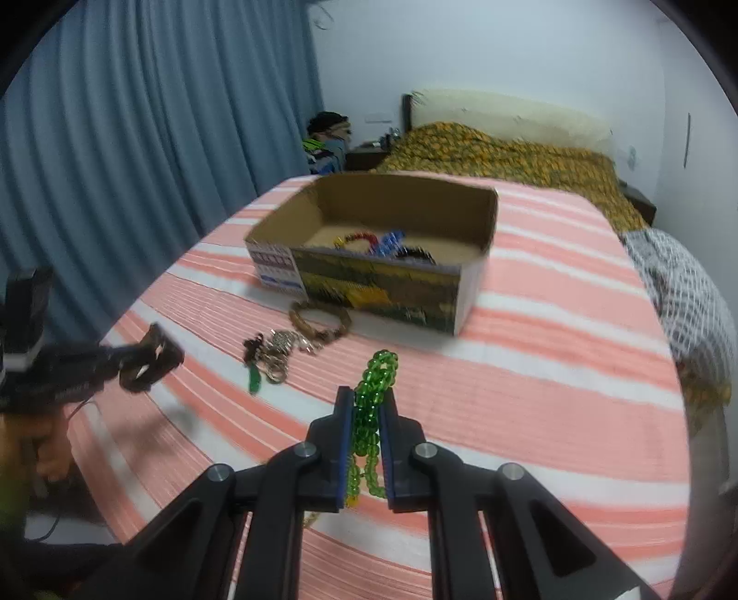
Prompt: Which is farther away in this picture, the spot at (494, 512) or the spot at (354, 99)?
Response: the spot at (354, 99)

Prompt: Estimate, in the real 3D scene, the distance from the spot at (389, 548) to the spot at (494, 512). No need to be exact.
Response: That's roughly 6 inches.

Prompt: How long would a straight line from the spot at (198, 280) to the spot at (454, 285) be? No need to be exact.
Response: Looks like 17 inches.

